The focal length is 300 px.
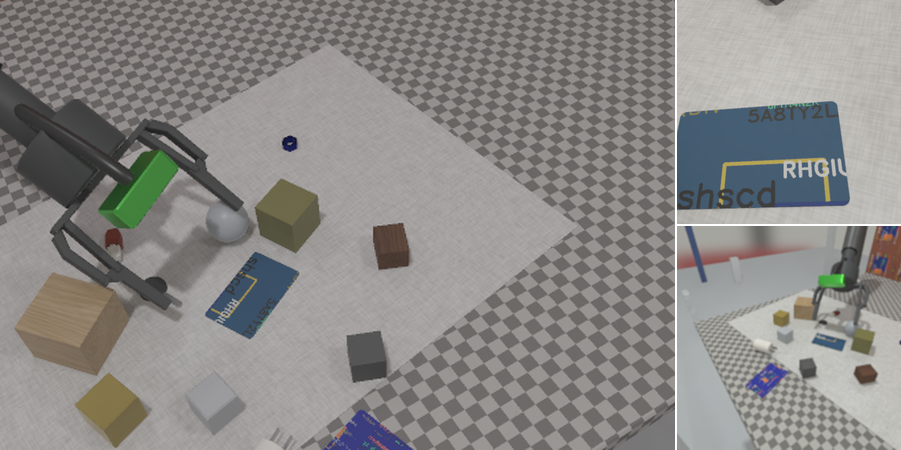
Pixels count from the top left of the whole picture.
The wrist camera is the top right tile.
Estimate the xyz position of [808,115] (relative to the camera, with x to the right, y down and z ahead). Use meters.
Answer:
(0.010, 0.002, 0.154)

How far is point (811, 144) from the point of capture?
14.5 centimetres

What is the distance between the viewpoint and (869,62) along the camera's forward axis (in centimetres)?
17.0

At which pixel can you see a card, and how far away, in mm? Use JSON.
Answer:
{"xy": [758, 158], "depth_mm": 143}

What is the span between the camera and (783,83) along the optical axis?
16.8 cm

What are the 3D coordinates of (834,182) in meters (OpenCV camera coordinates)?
(0.020, 0.031, 0.134)

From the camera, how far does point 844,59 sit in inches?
6.81

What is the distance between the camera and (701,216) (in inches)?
5.17

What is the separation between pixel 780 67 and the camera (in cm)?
17.5

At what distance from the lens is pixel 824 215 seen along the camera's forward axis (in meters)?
0.128

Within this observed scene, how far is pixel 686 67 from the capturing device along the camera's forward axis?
18.3 cm
